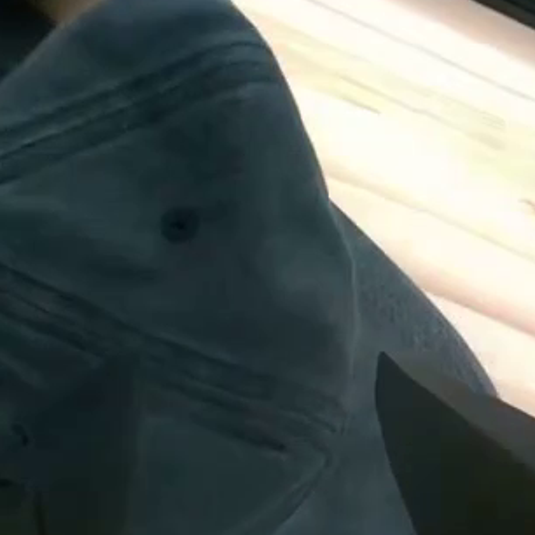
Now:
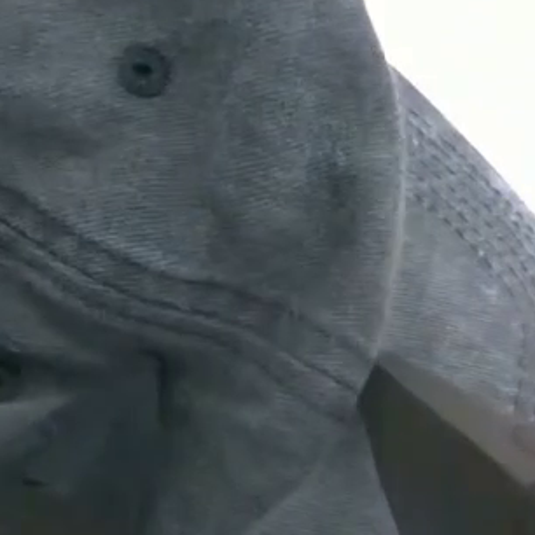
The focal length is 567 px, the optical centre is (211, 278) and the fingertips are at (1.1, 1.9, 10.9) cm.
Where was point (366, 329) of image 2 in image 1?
[343, 390]
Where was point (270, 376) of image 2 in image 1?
[285, 430]
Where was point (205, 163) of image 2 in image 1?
[225, 290]
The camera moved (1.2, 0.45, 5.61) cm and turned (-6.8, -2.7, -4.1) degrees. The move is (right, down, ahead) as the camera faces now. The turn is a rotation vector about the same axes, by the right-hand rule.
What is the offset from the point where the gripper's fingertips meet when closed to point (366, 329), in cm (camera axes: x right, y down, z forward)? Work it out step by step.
Match in image 1: (343, 390)
Lens distortion: small
With the camera's turn undone = (343, 390) rotated by (6.8, 2.7, 4.1) degrees = (363, 332)
Shift in x = 363 − 366 = -3 px, too small to triangulate
Estimated depth ≈ 9.5 cm
Right of the camera = (x − centre x) × depth / focal length = (366 − 211) × 9.5 / 567 = 2.6 cm
Down from the camera = (y − centre y) × depth / focal length = (329 − 278) × 9.5 / 567 = 0.9 cm
From the fingertips = (right, down, depth) − fingertips = (2.6, 0.9, 9.5) − (1.1, 1.9, 10.9) = (1.5, -1.0, -1.4) cm
Is that point where the fingertips would close? maybe
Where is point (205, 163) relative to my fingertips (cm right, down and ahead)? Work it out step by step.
Match in image 1: (225, 290)
Lens distortion: small
With the camera's turn undone = (225, 290) rotated by (6.8, 2.7, 4.1) degrees = (253, 224)
Shift in y = 224 − 163 = 61 px
Pixels from centre = 224 − 278 = -54 px
Depth = (focal length × move down − pixels from centre × move ahead) / shift = (567 × 0.45 − (-54) × 5.61) / 61 = (255.15 − (-302.94)) / 61 = 558.09 / 61 = 9.1 cm
Right of the camera = (x − centre x) × depth / focal length = (205 − 211) × 9.1 / 567 = -0.1 cm
Down from the camera = (y − centre y) × depth / focal length = (163 − 278) × 9.1 / 567 = -1.8 cm
From the fingertips = (right, down, depth) − fingertips = (-0.1, -1.8, 9.1) − (1.1, 1.9, 10.9) = (-1.2, -3.7, -1.8) cm
Is that point where the fingertips would close? no
